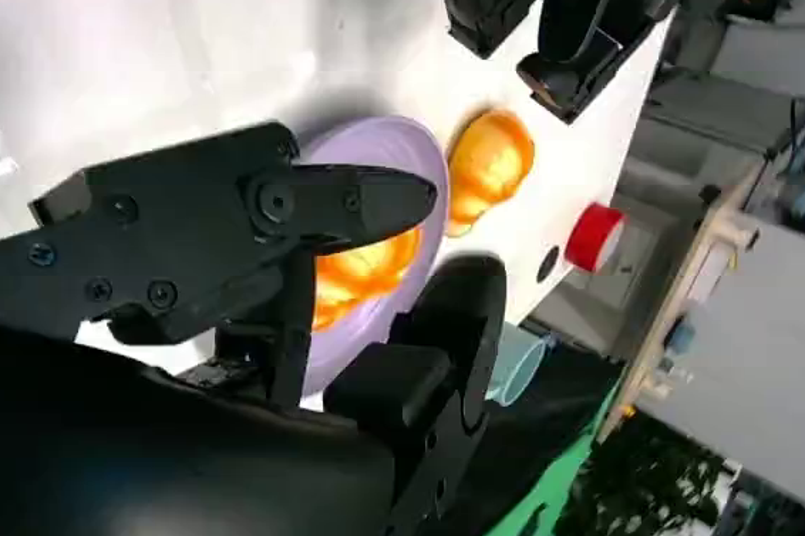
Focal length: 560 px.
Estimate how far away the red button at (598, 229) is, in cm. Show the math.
Actual size ≈ 9.3 cm
Opposite edges: (579, 269), (609, 208)
Size in pixels = √((609 - 579)² + (269 - 208)²) = 68 px
Depth = focal length · actual size / size in pixels = 560 · 9.3 / 68 = 76.6 cm
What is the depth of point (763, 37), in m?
2.092
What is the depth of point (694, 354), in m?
2.217
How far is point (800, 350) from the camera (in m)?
1.950
